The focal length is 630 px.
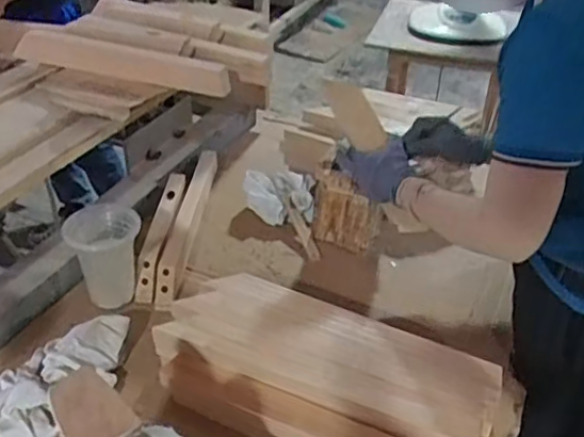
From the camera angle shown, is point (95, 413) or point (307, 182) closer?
point (95, 413)

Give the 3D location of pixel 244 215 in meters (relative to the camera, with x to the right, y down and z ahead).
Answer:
(-0.092, -0.005, 1.228)

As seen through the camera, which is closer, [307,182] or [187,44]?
[187,44]

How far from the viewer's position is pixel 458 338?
3.347 ft

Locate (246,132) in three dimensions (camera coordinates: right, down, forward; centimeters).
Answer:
(-10.4, -19.7, 145.6)

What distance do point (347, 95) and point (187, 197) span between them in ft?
1.238

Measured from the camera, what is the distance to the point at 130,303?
1019 millimetres

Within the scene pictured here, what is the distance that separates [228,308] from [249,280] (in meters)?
0.058

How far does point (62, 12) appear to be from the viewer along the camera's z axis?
163.9 centimetres

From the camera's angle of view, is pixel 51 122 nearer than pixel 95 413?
No

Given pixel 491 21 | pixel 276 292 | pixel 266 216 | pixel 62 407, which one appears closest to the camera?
pixel 62 407

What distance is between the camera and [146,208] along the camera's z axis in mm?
1141

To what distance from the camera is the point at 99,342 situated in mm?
888

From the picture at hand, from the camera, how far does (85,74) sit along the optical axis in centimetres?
106.0

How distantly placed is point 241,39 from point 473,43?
3.963ft

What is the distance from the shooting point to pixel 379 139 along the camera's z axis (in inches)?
43.04

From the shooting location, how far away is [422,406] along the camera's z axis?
0.786 metres

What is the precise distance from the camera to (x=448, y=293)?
44.45 inches

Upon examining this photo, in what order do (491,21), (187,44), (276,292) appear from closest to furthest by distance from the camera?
(276,292) → (187,44) → (491,21)

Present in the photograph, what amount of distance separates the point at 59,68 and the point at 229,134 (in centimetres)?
42.8

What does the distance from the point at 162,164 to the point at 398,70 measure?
3.942ft

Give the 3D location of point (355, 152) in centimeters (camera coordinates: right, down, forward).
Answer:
(10.4, -10.7, 103.7)

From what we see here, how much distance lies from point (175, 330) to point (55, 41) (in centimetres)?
56.7
